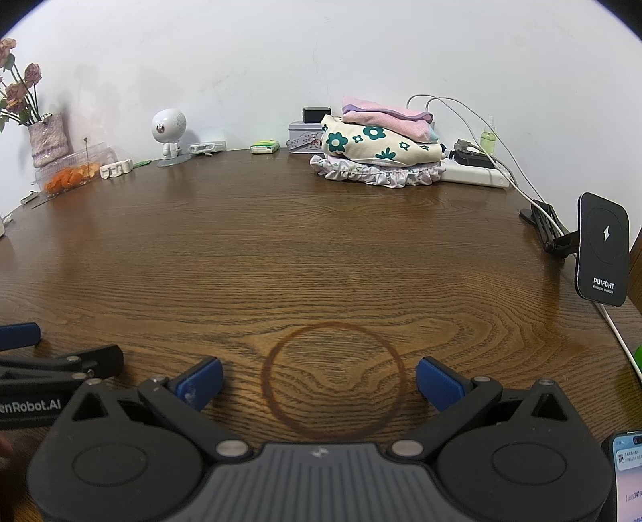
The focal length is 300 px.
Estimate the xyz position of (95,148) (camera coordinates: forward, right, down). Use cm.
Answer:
(58.1, -64.2, -39.9)

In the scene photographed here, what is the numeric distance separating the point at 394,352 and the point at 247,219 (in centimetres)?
22.0

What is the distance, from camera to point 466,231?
293 mm

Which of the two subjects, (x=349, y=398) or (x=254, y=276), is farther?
(x=254, y=276)

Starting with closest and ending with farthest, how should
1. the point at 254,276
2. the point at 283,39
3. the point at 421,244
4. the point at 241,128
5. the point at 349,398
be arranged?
the point at 349,398 → the point at 254,276 → the point at 421,244 → the point at 283,39 → the point at 241,128

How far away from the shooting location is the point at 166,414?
0.209 ft

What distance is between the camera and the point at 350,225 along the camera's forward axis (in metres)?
0.298

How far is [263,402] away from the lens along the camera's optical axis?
14.2 cm

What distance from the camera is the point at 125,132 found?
0.604 m

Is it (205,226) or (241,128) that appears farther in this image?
(241,128)

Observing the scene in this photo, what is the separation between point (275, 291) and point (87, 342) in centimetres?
15.2

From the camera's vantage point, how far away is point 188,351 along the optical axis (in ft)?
0.548

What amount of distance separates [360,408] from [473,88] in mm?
692

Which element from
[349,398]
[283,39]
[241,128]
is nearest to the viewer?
[349,398]

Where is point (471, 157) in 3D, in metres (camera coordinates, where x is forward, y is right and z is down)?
(0.421, 0.250, -0.224)

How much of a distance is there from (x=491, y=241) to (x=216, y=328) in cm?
27.7

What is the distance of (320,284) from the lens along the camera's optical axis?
219 mm

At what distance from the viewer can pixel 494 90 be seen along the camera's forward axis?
47.8cm

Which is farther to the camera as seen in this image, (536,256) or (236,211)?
(236,211)

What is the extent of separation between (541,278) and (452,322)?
0.430ft

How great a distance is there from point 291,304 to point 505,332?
0.151m

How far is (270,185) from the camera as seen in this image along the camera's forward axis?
402mm

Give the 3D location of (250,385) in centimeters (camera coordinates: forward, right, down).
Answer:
(15.0, -3.9, 5.1)
